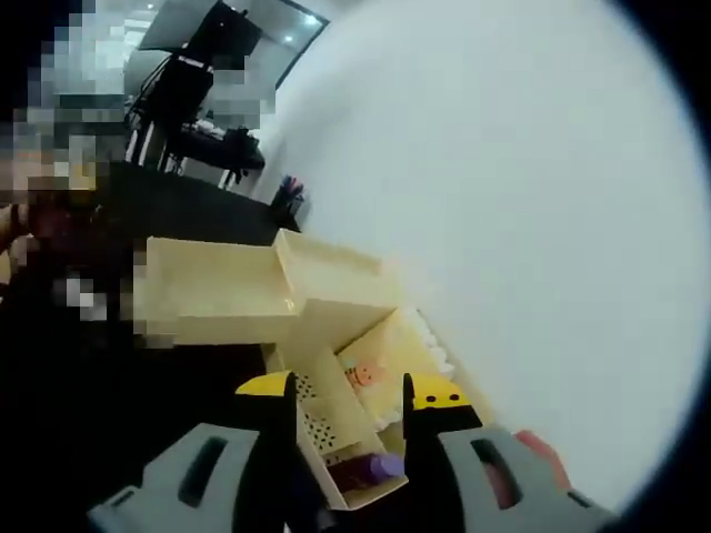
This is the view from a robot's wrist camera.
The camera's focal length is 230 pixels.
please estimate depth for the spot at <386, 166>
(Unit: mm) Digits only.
511
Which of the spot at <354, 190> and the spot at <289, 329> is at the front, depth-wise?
spot at <289, 329>
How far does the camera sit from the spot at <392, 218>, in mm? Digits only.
468
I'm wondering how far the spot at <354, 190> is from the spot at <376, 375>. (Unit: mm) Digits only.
447
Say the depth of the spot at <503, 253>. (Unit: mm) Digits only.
293
